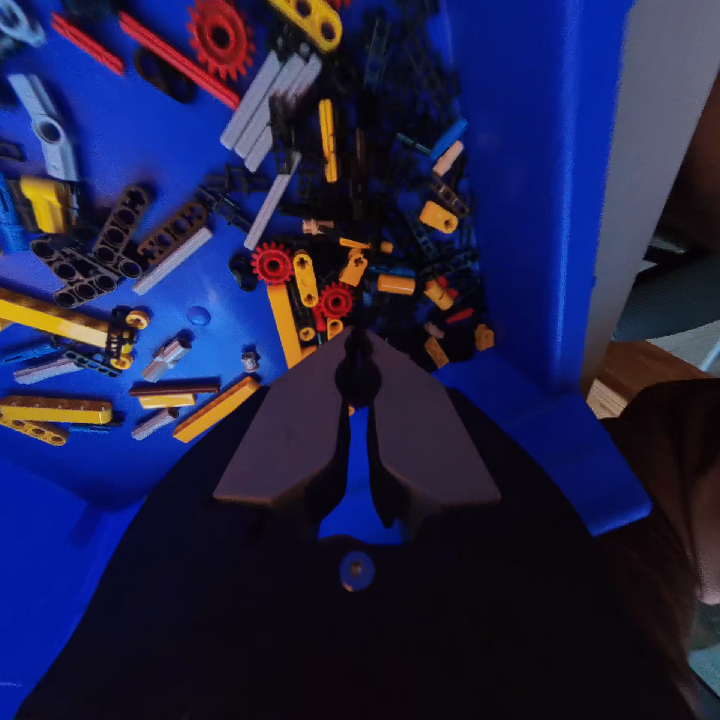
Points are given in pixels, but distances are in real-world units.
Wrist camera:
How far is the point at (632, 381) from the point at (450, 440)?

29.1 inches

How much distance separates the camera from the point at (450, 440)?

3.1 inches

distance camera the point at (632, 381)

23.7 inches

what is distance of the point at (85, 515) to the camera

7.1 inches

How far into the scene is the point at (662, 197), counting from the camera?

6.1 inches

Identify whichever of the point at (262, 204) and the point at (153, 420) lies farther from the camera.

The point at (153, 420)

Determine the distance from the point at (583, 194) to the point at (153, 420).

8.0 inches

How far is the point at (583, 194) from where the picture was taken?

3.6 inches

